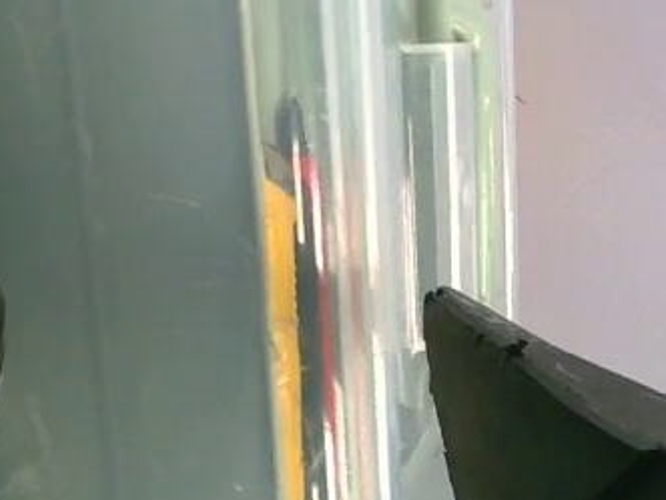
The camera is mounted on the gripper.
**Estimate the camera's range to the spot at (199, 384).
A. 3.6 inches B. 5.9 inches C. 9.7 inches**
B

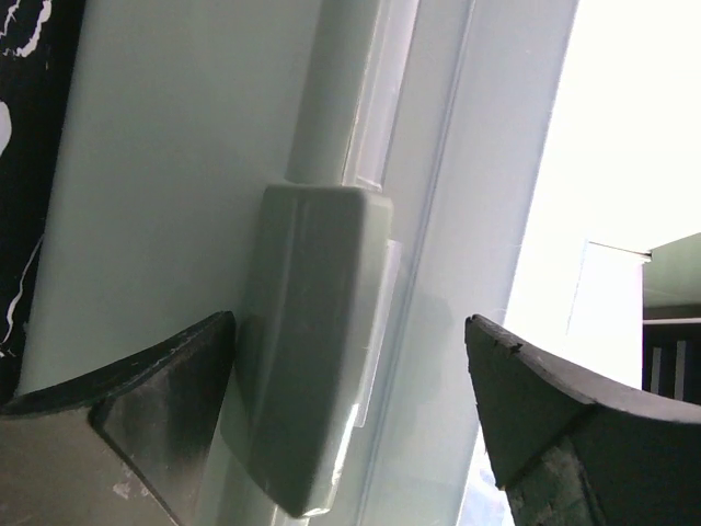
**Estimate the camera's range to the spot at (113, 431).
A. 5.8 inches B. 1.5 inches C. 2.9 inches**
C

